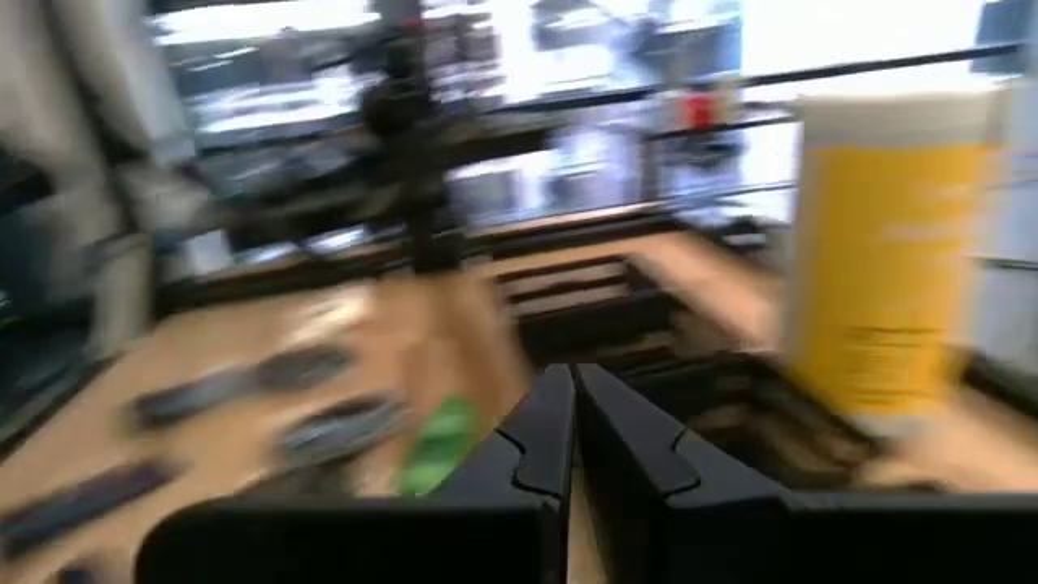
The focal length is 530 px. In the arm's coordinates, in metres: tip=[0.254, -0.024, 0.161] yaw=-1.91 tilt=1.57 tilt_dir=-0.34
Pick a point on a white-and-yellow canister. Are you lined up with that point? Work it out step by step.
White-and-yellow canister: pixel (884, 244)
Spot straight below the gripper: below the picture
Gap right in the picture ≈ 0.181 m
Gap up in the picture ≈ 0.186 m
Picture right, in the arm's axes = (cos(yaw), sin(yaw)) = (cos(-1.91), sin(-1.91)) = (-0.333, -0.943)
Picture up, in the arm's axes = (-sin(yaw), cos(yaw)) = (0.943, -0.333)
Move = gap right × picture right + gap up × picture up = 0.181 × (-0.333, -0.943) + 0.186 × (0.943, -0.333) = (0.115, -0.233) m
New position = tip + move = (0.254, -0.024) + (0.115, -0.233) = (0.369, -0.257) m
Length of the move = √(0.115² + (-0.233)²) = 0.260 m
Lined up (within 0.02 m)? 0.260 ≥ 0.02, so no
